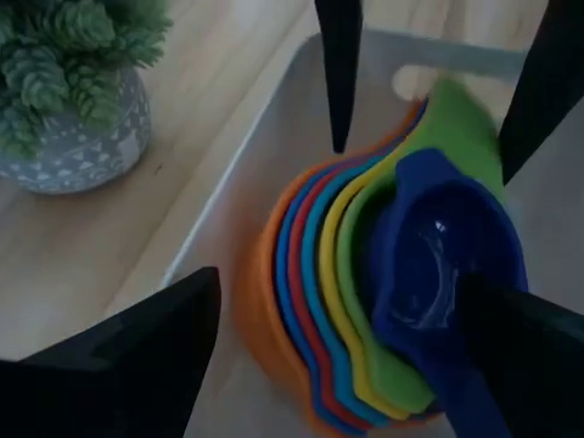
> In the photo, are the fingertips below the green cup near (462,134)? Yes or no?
Yes.
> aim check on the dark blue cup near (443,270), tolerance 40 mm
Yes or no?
Yes.
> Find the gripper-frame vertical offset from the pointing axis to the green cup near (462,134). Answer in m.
0.039 m up.
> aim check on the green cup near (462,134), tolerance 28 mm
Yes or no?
No.
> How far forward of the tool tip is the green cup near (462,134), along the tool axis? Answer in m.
0.031 m.
